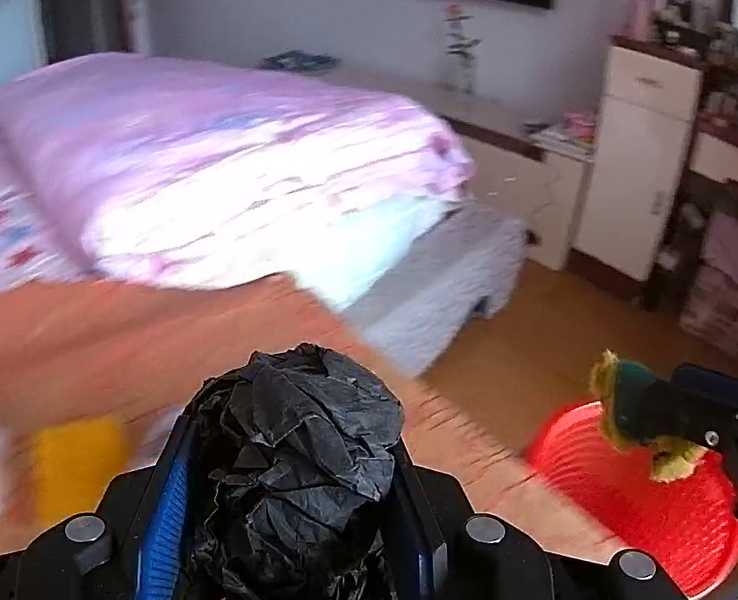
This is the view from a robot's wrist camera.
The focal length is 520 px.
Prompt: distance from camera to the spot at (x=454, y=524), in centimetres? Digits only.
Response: 8.2

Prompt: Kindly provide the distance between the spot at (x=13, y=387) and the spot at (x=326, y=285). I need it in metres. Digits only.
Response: 0.668

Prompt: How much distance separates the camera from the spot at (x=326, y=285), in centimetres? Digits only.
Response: 96.1

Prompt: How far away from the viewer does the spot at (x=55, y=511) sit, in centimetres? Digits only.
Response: 22.9

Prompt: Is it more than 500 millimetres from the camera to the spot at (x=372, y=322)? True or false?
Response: True

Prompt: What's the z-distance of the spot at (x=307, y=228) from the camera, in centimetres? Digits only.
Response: 91.0

